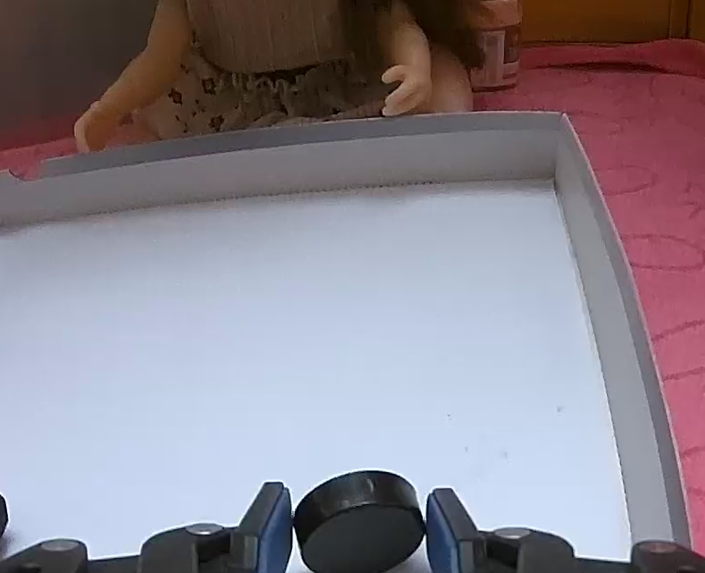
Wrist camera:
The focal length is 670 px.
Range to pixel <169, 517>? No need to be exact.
19 centimeters
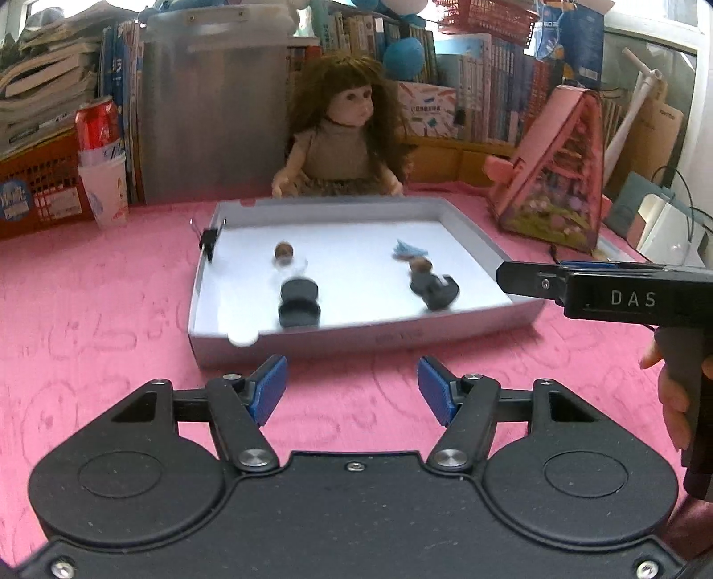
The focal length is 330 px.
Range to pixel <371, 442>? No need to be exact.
19 centimeters
